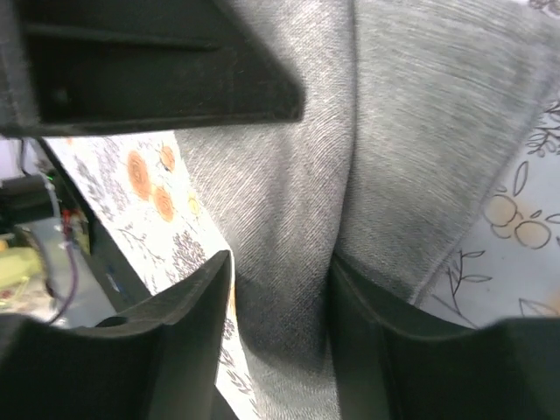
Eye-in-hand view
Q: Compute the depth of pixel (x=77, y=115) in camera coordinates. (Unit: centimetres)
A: Around 9.1 cm.
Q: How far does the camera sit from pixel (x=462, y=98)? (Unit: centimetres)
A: About 9.9 cm from the camera.
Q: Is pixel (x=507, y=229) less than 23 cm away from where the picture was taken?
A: yes
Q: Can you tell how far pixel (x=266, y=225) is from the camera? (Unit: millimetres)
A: I'd estimate 130 mm.
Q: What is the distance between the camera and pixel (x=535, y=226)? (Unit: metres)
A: 0.095 m or so.
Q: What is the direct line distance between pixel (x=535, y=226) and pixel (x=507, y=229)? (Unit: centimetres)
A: My estimate is 0.7 cm.
